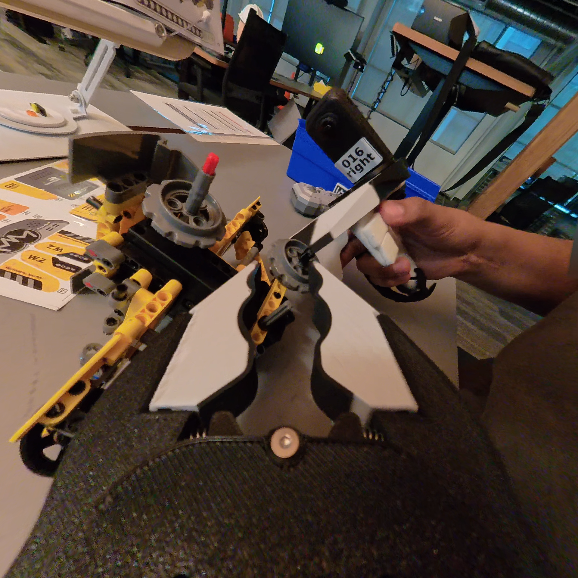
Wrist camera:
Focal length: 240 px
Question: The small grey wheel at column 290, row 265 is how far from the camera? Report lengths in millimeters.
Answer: about 144 millimeters

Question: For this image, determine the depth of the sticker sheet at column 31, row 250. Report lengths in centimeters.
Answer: about 18.7 centimeters

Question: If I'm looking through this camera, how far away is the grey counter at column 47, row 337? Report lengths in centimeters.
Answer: about 15.2 centimeters

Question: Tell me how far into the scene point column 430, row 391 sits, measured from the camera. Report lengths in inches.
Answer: about 2.6 inches

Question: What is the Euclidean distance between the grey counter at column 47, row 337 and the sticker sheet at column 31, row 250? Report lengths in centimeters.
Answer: about 8.5 centimeters

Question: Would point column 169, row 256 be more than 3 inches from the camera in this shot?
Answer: yes

